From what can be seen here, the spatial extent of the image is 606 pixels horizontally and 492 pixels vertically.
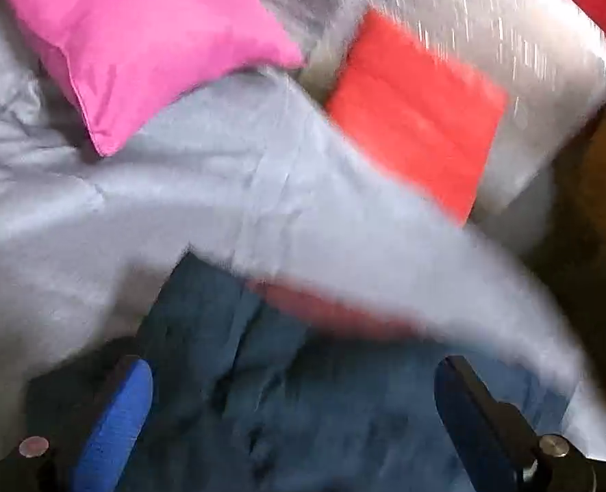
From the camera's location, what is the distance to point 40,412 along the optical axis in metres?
0.178

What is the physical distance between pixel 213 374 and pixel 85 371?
0.249 ft

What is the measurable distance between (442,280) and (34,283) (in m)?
0.492

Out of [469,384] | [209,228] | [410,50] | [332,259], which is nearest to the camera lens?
[469,384]

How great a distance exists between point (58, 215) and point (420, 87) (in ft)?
2.470

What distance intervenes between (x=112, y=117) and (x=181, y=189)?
0.104 m

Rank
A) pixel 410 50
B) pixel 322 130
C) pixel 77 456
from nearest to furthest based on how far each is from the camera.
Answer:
pixel 77 456 < pixel 322 130 < pixel 410 50

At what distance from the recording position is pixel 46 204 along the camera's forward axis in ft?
0.927

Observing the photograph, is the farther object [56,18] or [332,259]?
[332,259]

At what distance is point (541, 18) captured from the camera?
767mm

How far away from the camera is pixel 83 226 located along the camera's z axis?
0.299 meters

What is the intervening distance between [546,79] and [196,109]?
33.96 inches

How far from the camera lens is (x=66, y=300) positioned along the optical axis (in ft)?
0.811

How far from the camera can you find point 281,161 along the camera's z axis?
0.525 metres

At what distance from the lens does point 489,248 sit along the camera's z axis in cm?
78.1

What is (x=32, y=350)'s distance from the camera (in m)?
0.209

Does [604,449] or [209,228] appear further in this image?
[604,449]

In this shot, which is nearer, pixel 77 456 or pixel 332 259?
pixel 77 456

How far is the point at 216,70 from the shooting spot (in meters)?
0.431

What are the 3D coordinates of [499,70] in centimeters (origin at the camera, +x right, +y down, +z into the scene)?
(47.4, -41.9, 86.9)

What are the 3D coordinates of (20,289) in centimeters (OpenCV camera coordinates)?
(-18.5, 2.8, 23.1)

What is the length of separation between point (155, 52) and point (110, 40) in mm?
47

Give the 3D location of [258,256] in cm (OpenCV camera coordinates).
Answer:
(-4.2, 1.0, 39.8)
